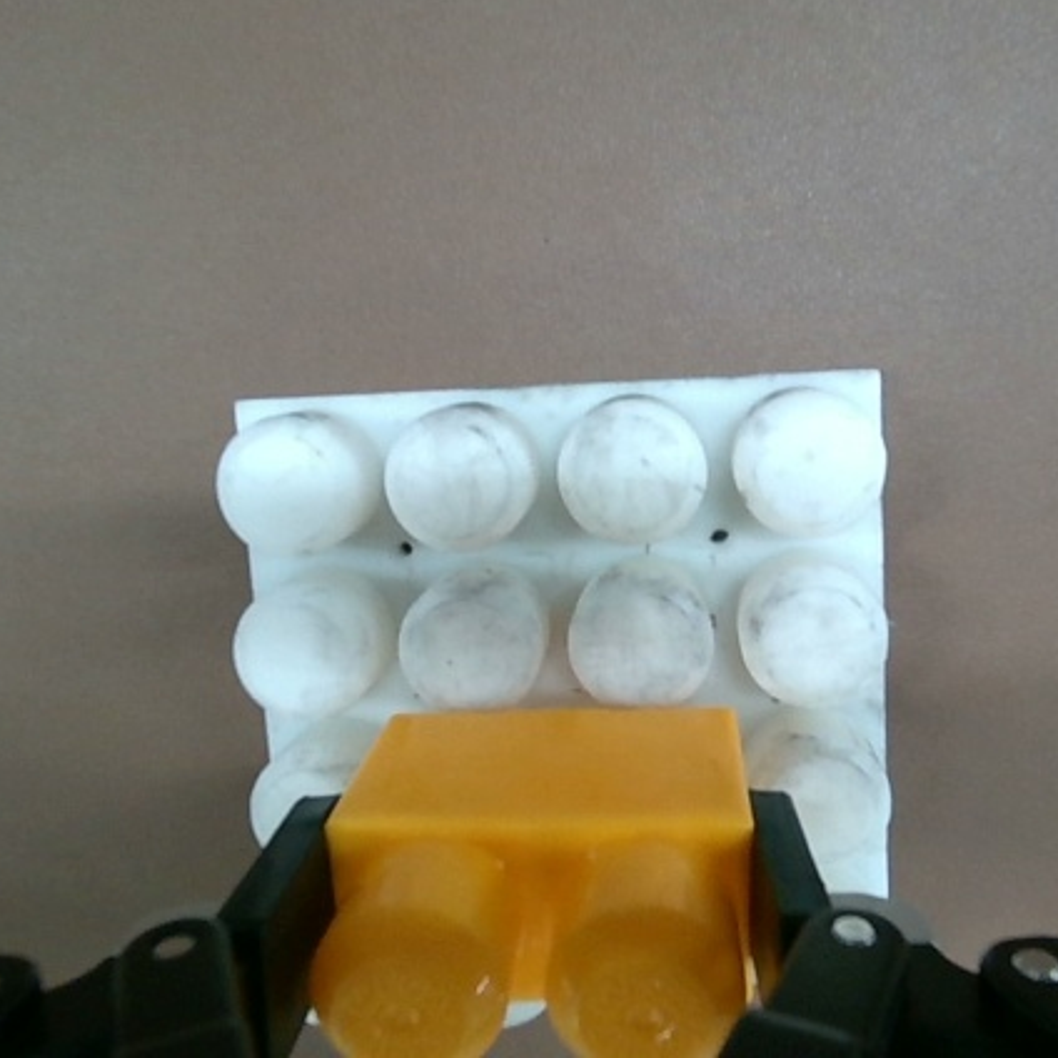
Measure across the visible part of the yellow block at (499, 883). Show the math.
Actual size: about 6.0 cm
Edge pixels: (333, 883), (752, 883)
Size in pixels = 752 - 333 = 419 px
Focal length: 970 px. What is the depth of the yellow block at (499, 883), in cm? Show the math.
Distance = focal length * actual size / size in pixels = 970 * 6.0 / 419 = 13.9 cm
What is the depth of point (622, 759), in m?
0.151
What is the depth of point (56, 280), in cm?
19.8
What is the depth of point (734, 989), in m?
0.122
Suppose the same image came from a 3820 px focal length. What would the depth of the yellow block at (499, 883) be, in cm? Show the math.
Distance = focal length * actual size / size in pixels = 3820 * 6.0 / 419 = 54.7 cm
